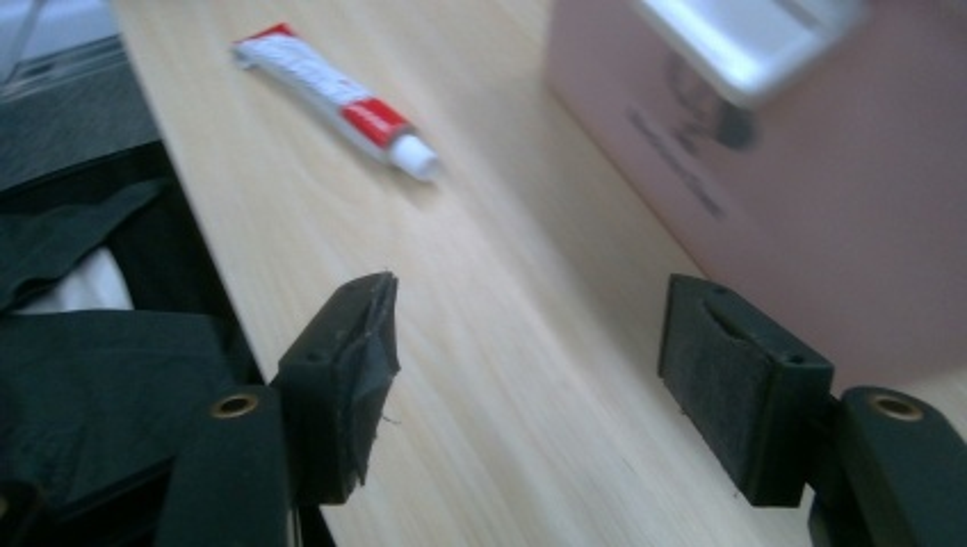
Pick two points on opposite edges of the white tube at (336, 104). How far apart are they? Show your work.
Actual size ≈ 2.1 cm
Opposite edges: (327, 118), (353, 81)
Size in the image = √((353 − 327)² + (118 − 81)²) = 45 px
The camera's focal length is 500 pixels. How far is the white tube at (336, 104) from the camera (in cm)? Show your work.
Distance = focal length × actual size / size in the image = 500 × 2.1 / 45 = 23.3 cm
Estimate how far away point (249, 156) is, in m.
0.228
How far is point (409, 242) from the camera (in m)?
0.210
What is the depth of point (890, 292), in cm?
14.2
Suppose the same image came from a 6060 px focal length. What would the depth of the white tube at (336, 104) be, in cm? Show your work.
Distance = focal length × actual size / size in the image = 6060 × 2.1 / 45 = 282.8 cm
